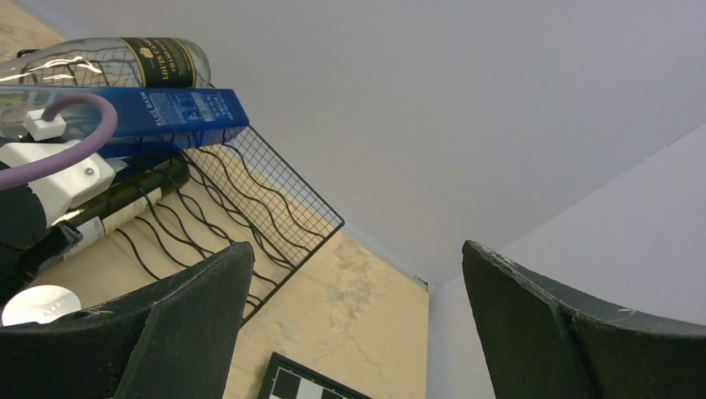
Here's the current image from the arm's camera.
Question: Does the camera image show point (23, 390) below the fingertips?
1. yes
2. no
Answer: 1. yes

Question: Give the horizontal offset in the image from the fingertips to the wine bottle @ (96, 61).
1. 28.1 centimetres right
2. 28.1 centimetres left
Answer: 2. 28.1 centimetres left

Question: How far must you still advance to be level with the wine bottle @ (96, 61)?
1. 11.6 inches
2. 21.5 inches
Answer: 1. 11.6 inches

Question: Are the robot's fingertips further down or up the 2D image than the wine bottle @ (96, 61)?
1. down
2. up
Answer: 1. down

